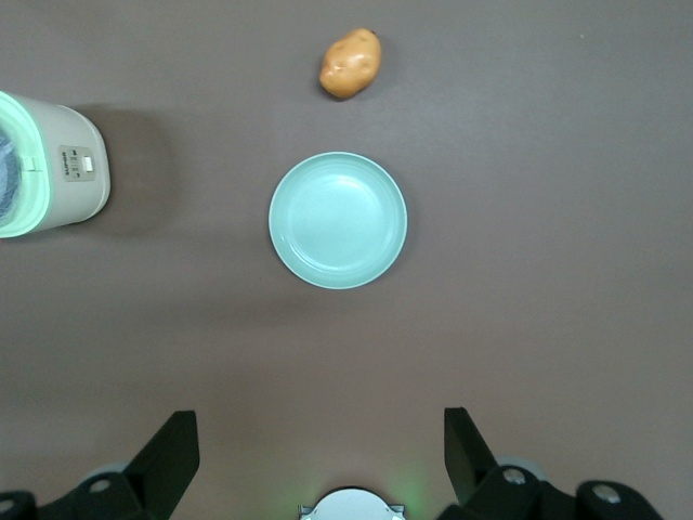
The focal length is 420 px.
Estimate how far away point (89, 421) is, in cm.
69.2
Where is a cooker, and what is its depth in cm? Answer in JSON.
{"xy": [54, 163], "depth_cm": 47.2}
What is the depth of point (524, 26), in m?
0.56
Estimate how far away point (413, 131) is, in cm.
59.4
